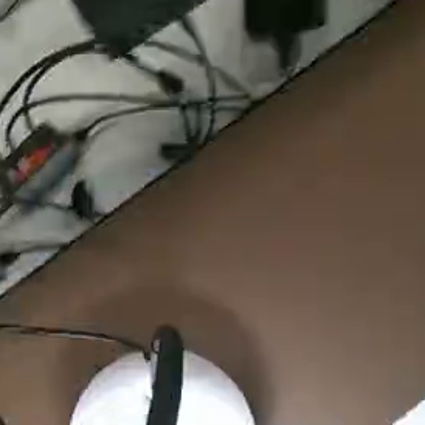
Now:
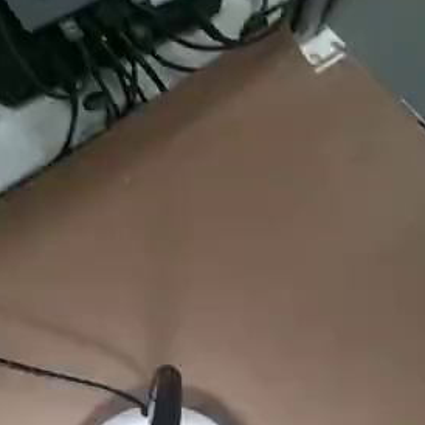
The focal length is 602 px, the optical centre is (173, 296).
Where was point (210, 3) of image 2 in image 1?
out of view
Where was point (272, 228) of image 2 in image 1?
out of view
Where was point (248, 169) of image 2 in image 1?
out of view
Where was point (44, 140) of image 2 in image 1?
out of view
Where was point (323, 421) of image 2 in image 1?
out of view
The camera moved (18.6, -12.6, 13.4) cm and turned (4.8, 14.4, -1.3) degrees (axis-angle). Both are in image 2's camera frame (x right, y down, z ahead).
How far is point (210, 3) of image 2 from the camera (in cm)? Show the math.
Match in image 1: out of view, so can't triangulate
Depth by eye ≈ 62.6 cm
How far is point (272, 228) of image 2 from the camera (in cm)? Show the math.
Match in image 1: out of view, so can't triangulate
Depth by eye ≈ 56.8 cm
